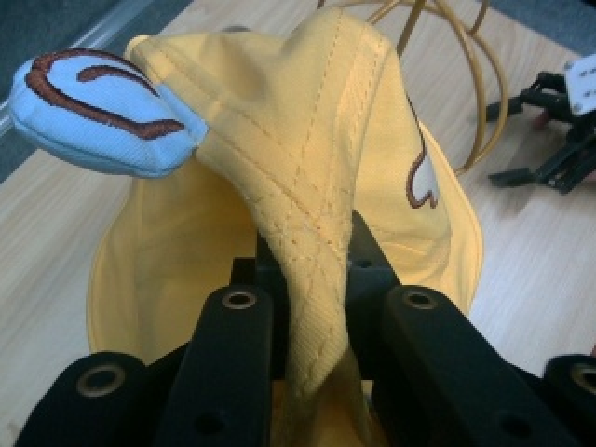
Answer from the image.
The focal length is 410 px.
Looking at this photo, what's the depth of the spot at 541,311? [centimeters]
42.8 cm
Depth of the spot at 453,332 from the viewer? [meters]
0.068 m
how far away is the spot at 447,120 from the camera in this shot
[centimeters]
49.3 cm
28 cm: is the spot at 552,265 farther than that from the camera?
yep
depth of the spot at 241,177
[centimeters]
9.2 cm
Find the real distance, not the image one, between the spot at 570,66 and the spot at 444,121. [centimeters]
13.7 cm
